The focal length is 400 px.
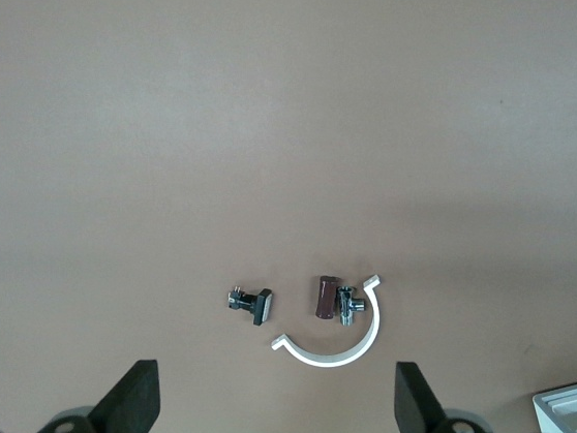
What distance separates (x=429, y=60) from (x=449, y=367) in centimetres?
47.0

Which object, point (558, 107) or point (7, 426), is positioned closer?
point (558, 107)

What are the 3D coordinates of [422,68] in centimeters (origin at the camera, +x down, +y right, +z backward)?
(-20.6, 18.7, -56.0)

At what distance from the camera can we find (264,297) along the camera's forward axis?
611 mm

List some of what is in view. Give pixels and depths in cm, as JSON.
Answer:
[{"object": "clip", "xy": [358, 350], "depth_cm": 61.4}, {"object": "fitting", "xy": [347, 305], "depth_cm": 60.6}]

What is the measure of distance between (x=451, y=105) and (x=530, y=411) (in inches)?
20.07

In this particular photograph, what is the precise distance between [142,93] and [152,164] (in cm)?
10.4

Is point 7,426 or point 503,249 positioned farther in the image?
point 7,426

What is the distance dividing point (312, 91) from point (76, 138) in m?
0.364

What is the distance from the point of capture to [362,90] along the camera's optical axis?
572 mm

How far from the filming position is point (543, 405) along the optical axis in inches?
23.19

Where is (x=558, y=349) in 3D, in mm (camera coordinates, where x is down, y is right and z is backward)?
(211, 428, -607)

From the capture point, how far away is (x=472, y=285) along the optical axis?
60.2cm

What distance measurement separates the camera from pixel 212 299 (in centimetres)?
64.2

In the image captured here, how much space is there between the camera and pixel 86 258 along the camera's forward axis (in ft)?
2.130

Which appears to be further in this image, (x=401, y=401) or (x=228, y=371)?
(x=228, y=371)

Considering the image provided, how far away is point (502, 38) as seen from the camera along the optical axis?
1.787 ft

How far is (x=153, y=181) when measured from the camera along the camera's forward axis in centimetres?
62.0
